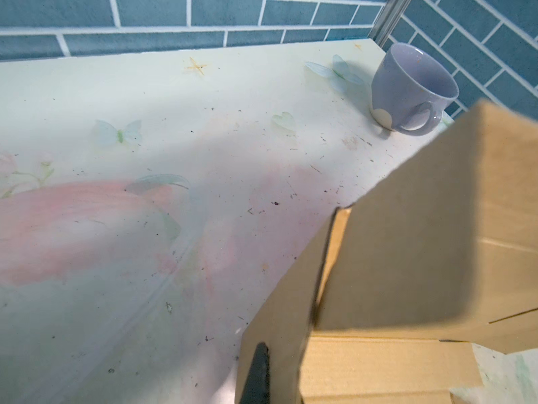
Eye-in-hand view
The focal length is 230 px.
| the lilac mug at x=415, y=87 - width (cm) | 11.1 |
